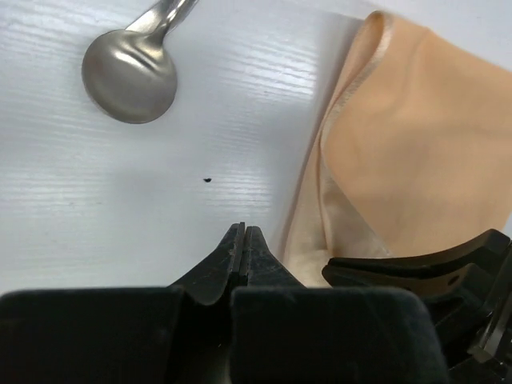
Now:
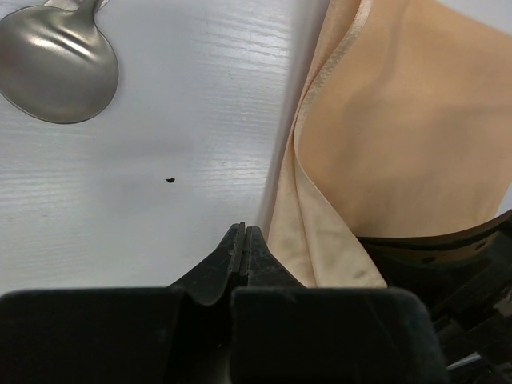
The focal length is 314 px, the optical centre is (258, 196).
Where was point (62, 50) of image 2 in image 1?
[135, 64]
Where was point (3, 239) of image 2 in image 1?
[62, 221]
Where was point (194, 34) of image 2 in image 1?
[239, 57]
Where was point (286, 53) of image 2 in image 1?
[314, 77]
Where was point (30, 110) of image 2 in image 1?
[106, 110]
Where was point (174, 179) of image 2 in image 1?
[210, 179]
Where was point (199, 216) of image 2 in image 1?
[229, 215]
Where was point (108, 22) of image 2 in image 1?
[172, 45]
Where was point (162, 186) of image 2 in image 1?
[200, 185]
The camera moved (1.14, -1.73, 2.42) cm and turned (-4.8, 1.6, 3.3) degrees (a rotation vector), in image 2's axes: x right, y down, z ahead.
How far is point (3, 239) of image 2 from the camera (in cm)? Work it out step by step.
In image 1: (62, 221)
Lens distortion: small
Corrected for the turn = (62, 221) rotated by (4.8, -1.6, -3.3) degrees = (52, 207)
Parallax in x = 52 - 3 = 49 px
Pixels from centre = 52 - 258 = -206 px
Depth = (focal length * move right - pixels from centre * move ahead) / parallax = (314 * 1.14 - (-206) * 2.42) / 49 = (357.96 - (-498.52)) / 49 = 856.48 / 49 = 17.5 cm
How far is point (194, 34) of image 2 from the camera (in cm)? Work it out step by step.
In image 1: (239, 57)
Lens distortion: small
Corrected for the turn = (239, 57) rotated by (4.8, -1.6, -3.3) degrees = (220, 26)
Parallax in x = 220 - 194 = 26 px
Pixels from centre = 220 - 258 = -38 px
Depth = (focal length * move right - pixels from centre * move ahead) / parallax = (314 * 1.14 - (-38) * 2.42) / 26 = (357.96 - (-91.96)) / 26 = 449.92 / 26 = 17.3 cm
